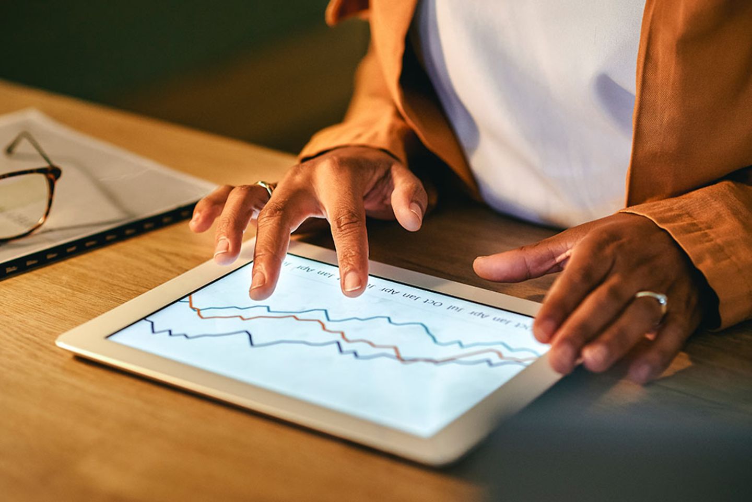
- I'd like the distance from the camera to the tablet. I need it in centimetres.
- About 64.9 cm
